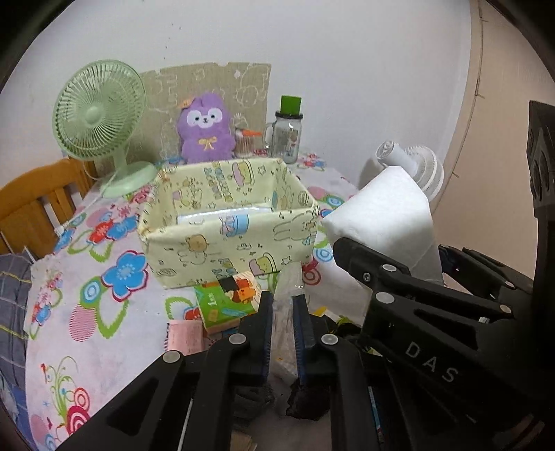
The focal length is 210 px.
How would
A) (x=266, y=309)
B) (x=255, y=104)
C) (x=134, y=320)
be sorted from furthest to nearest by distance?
(x=255, y=104), (x=134, y=320), (x=266, y=309)

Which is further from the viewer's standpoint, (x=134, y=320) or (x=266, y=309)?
(x=134, y=320)

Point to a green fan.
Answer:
(99,117)

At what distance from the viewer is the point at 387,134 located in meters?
0.746

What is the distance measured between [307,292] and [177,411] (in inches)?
9.00

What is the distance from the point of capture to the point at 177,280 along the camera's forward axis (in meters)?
0.230

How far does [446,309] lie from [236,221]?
180mm

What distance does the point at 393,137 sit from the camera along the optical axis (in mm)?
765

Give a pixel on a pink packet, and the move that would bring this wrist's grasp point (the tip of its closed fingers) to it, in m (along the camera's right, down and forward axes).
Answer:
[183,338], offset (-0.102, 0.067, 0.063)

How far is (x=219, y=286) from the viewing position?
22.7 centimetres

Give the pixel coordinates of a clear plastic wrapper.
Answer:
(289, 281)

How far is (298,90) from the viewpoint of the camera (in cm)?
53.9

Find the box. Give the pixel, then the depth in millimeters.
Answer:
(228,243), 213 millimeters

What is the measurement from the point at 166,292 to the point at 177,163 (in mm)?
431

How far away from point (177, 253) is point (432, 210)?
4.513ft

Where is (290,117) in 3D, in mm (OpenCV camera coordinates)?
(26, -313, 469)

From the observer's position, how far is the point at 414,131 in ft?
2.521

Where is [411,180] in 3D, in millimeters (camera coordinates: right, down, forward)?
(86, -41, 117)

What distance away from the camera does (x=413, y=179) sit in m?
0.653

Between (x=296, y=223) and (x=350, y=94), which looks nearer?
(x=296, y=223)

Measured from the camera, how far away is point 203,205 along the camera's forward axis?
332 mm

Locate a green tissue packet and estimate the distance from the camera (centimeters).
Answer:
(225, 301), 21.5 centimeters
